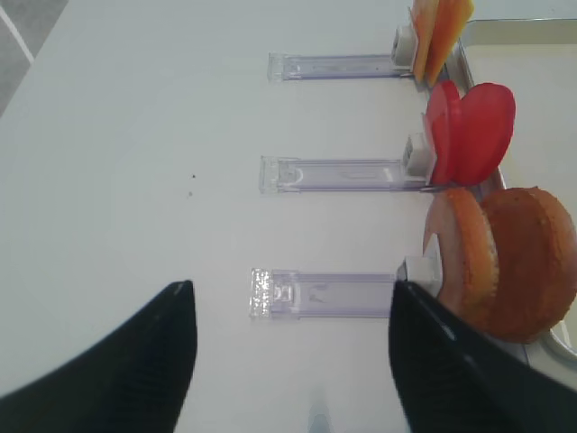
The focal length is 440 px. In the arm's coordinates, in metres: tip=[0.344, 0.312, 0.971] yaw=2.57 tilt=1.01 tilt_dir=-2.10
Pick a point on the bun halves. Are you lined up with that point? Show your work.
Bun halves: at (505, 262)
Where the gripper would land, going straight down: (315, 426)
Offset right in the image ≈ 0.124 m
Offset up in the image ≈ 0.080 m
Image right, in the arm's axes = (cos(yaw), sin(yaw)) = (cos(2.57), sin(2.57)) = (-0.841, 0.541)
Image up, in the arm's axes = (-sin(yaw), cos(yaw)) = (-0.541, -0.841)
Move = offset right × image right + offset up × image up = 0.124 × (-0.841, 0.541) + 0.080 × (-0.541, -0.841) = (-0.148, 0.000) m
Target = tip + move = (0.344, 0.312) + (-0.148, 0.000) = (0.196, 0.312) m
Length of the move = √((-0.148)² + 0.000²) = 0.148 m
Lined up (within 0.02 m)? 0.148 ≥ 0.02, so no
